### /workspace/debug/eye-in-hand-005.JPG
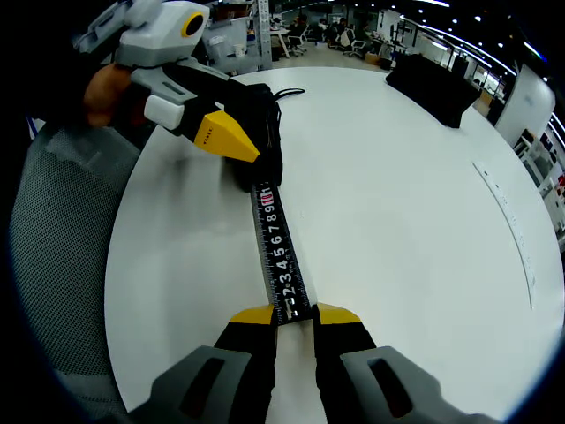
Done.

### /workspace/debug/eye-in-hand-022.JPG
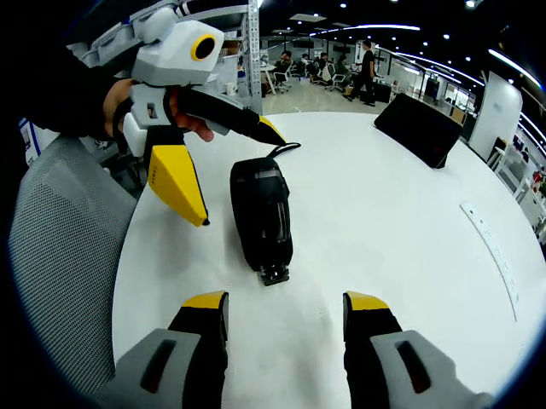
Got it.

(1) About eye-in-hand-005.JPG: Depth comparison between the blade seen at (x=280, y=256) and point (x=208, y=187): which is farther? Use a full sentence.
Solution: Looking at the blade seen at (x=280, y=256) and point (x=208, y=187), the one further back is point (x=208, y=187).
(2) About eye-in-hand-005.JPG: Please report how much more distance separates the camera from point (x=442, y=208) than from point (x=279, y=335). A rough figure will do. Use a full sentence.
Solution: Behind point (x=279, y=335), at a greater camera distance, sits point (x=442, y=208), by 5 centimeters.
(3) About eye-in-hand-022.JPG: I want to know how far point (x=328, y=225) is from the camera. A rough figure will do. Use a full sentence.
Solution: Along the camera's viewing axis, point (x=328, y=225) is 21 centimeters out.
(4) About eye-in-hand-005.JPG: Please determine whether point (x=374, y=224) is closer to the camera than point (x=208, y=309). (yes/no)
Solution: No.
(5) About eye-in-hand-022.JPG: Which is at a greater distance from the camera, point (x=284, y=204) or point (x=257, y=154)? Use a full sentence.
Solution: Of the pair point (x=284, y=204) and point (x=257, y=154), the one farther out is point (x=257, y=154).
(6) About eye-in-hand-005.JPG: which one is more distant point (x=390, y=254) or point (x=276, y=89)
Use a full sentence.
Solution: Comparing point (x=390, y=254) with point (x=276, y=89), the object at greater depth is point (x=276, y=89).
